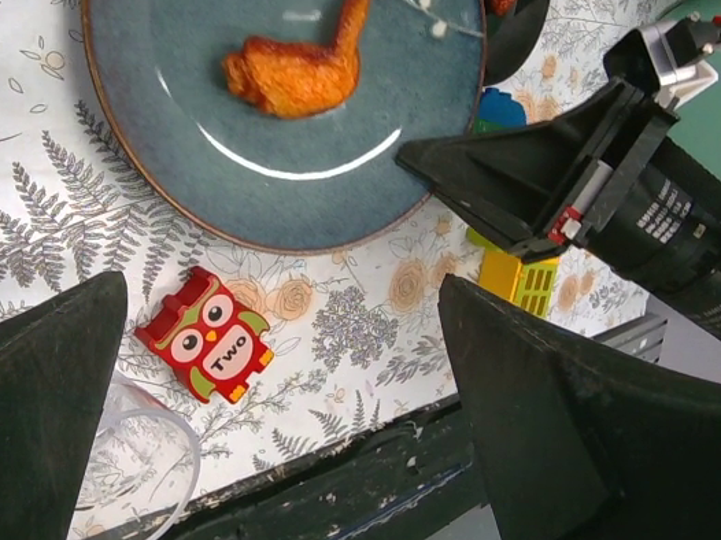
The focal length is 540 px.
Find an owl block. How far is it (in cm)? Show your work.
Position in the image: (203, 333)
Edge pixels: (177, 376), (242, 305)
Size in the image = sqrt((242 - 177)^2 + (376 - 305)^2) = 96 px
Actual size: about 4.8 cm
Distance = focal length * actual size / size in the image = 540 * 4.8 / 96 = 27.0 cm
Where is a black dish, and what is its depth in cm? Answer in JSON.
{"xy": [513, 33], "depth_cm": 38.8}
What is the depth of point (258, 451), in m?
0.338
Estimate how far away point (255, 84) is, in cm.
24.8
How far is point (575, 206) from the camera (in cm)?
25.7
